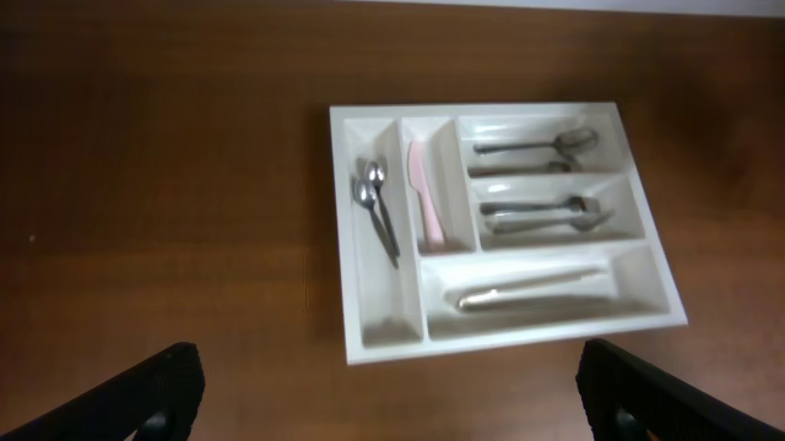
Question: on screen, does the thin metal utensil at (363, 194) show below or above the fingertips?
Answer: above

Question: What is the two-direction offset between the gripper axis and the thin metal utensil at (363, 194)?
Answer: left: 0.040 m, then down: 0.132 m

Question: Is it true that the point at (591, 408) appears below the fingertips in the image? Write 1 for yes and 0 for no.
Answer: 1

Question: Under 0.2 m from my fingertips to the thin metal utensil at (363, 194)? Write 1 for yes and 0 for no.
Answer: 0

